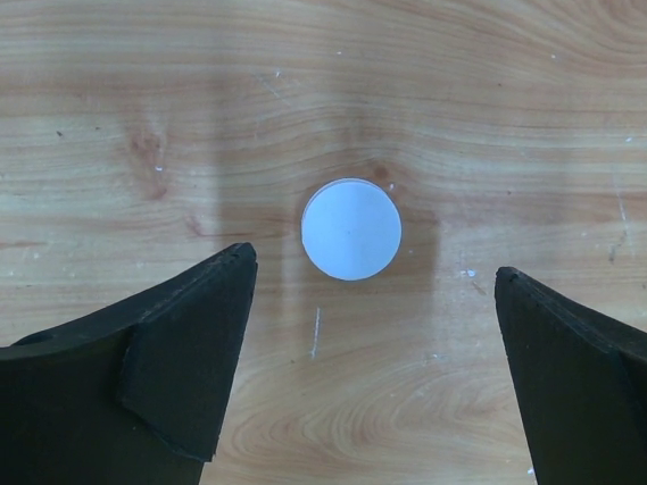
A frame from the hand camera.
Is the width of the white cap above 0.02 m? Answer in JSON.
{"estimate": true}
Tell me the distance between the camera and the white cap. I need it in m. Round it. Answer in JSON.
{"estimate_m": 0.17}
